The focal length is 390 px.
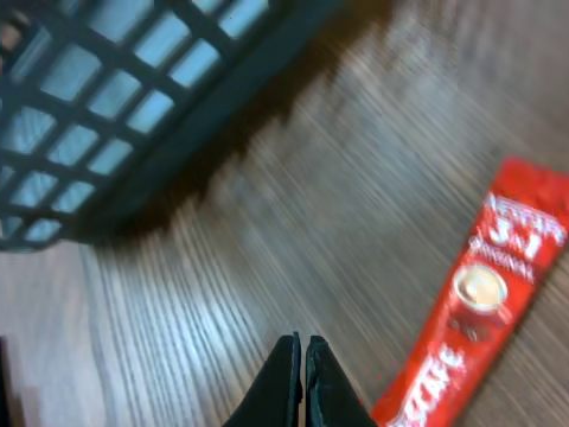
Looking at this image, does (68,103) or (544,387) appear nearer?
(544,387)

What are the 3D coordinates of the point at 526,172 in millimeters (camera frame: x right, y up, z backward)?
(98, 17, -151)

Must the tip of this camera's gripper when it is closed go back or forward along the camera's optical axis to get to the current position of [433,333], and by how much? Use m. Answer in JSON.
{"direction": "forward", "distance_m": 0.057}

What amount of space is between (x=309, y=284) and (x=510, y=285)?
9.2cm

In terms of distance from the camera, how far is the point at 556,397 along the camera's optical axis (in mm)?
135

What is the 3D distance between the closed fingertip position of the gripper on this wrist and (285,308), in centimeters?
10.9

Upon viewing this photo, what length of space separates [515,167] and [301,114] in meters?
0.12

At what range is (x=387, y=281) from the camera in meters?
0.18

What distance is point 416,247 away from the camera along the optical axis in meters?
0.17

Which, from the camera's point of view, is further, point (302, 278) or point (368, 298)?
point (302, 278)

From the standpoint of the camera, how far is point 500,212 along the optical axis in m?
0.15

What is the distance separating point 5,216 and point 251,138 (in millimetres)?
143

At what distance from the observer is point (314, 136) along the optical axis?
21.9 centimetres

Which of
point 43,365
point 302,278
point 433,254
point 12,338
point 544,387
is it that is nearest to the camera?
point 544,387

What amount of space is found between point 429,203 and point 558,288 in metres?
0.06

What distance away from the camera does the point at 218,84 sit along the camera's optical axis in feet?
0.73

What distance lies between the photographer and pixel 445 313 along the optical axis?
0.15 metres

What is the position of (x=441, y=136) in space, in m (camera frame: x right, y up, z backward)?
(0.075, 0.037, -0.181)

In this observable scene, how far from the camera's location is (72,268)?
1.013 ft

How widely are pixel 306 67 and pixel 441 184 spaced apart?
11.3 centimetres

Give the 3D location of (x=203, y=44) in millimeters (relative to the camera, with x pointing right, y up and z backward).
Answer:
(-41, 85, -194)

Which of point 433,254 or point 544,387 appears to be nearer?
point 544,387

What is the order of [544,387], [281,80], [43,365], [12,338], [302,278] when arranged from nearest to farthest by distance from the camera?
[544,387] → [302,278] → [281,80] → [43,365] → [12,338]

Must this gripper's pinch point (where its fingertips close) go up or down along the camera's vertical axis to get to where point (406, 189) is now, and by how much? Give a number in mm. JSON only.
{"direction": "up", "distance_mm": 46}

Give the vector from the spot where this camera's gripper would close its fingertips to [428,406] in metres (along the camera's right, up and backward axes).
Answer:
(0.050, -0.039, -0.048)

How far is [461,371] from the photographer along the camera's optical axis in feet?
0.46

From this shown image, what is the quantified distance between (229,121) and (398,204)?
13.1 cm
